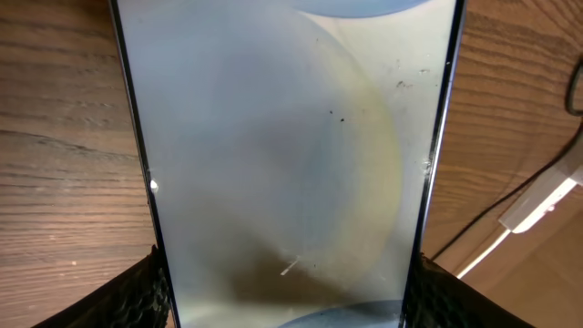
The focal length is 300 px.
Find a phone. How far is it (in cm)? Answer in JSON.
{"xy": [288, 90], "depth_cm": 6.8}
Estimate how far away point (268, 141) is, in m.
0.07
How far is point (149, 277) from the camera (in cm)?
8.0
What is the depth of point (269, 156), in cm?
7.5
